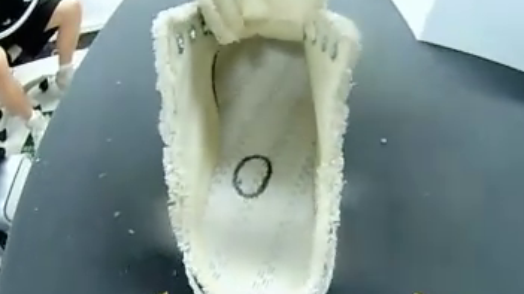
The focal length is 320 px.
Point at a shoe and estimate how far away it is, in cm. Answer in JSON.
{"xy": [267, 117], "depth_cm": 21.5}
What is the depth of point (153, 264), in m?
0.163
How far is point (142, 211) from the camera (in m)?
0.180
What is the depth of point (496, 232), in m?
0.200
